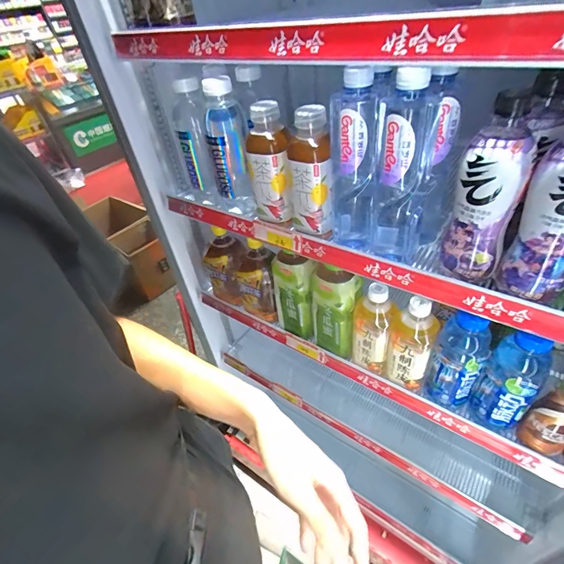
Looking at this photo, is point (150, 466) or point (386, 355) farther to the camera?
point (386, 355)

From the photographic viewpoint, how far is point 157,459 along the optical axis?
30.6 cm

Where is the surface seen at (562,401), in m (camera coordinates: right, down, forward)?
(0.358, 0.152, 0.443)

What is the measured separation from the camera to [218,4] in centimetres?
62.2

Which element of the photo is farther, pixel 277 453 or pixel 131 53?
pixel 131 53

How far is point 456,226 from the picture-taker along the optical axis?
39.5 centimetres

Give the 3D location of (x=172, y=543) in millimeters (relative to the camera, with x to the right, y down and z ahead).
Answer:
(-92, 218, 290)

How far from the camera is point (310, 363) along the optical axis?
3.260 ft

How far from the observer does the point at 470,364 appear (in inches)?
19.38

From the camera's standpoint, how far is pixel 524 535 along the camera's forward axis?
656 mm

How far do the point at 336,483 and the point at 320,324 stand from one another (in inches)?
13.31

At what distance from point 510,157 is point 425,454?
2.922 ft

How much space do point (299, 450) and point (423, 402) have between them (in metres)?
0.336

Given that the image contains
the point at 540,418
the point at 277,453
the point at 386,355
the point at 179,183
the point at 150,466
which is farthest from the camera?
the point at 179,183

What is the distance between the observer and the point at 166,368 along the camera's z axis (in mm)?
382

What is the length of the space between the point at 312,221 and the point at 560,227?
289 millimetres

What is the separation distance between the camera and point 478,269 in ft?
1.332

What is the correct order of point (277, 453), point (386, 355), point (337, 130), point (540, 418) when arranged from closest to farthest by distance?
1. point (277, 453)
2. point (337, 130)
3. point (540, 418)
4. point (386, 355)

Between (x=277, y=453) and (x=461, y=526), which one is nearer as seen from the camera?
(x=277, y=453)

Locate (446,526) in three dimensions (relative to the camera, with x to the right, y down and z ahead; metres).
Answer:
(0.464, 0.691, 0.980)

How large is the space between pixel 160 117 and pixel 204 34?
0.262 m

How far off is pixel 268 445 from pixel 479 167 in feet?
1.108

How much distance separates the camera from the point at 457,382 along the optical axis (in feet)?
1.706
